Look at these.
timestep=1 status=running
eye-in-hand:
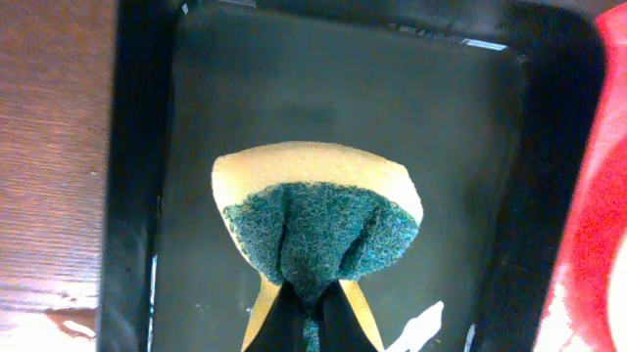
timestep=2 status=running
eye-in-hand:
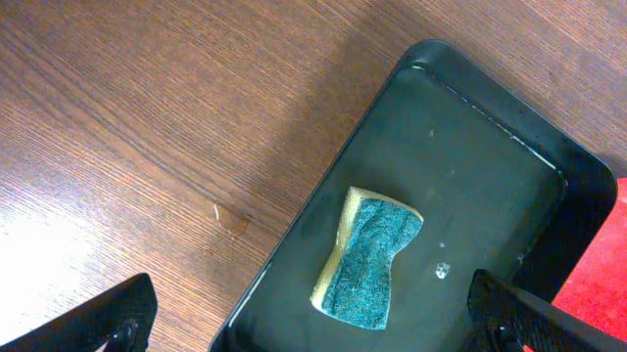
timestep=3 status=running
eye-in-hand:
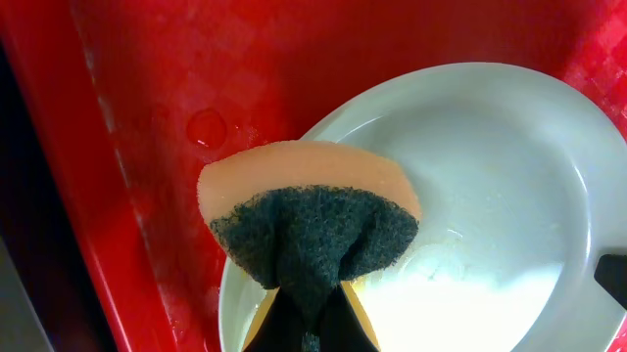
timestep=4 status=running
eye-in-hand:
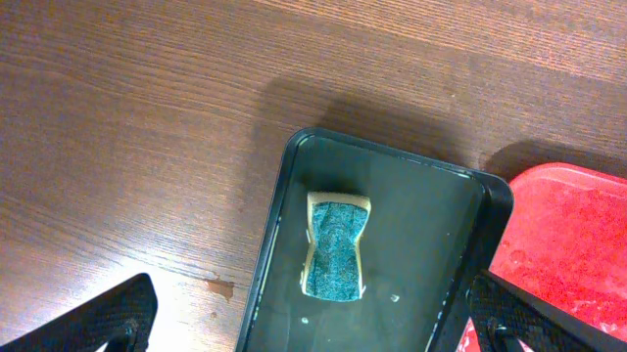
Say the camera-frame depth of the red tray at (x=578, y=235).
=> Maybe 29.0 centimeters.
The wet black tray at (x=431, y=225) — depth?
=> Maybe 29.4 centimeters.
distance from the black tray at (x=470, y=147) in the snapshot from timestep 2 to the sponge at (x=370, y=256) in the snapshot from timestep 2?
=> I get 12.1 centimeters.
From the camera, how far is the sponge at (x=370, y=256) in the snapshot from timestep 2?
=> Somewhere near 21.9 centimeters.
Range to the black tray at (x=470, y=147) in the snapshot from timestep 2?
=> About 25.3 centimeters from the camera.
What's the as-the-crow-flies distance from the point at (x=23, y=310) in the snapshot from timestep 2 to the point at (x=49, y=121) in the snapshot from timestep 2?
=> They're about 13.7 centimeters apart.
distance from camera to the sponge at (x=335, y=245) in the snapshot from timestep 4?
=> Looks like 27.5 centimeters.
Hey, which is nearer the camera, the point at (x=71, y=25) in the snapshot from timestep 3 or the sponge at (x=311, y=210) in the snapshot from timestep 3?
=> The sponge at (x=311, y=210) in the snapshot from timestep 3 sits closer.
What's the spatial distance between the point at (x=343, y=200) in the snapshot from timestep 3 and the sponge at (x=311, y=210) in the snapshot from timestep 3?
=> 0.8 centimeters
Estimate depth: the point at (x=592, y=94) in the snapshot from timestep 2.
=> Roughly 26.7 centimeters.
